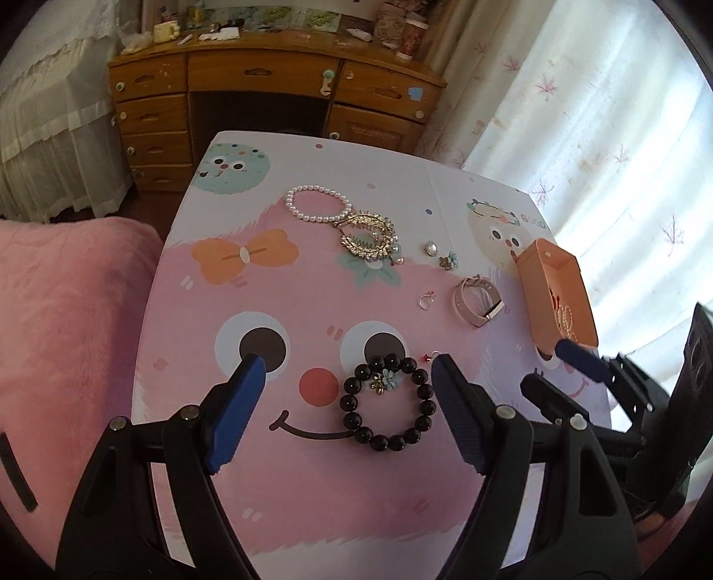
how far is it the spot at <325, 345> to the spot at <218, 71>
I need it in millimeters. 919 mm.
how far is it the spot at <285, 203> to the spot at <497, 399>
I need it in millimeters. 348 mm.
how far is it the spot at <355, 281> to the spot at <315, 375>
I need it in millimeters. 109 mm.
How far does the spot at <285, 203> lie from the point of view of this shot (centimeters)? 32.5 cm.
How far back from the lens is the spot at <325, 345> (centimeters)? 25.1 cm.
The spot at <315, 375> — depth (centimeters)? 23.5 cm.
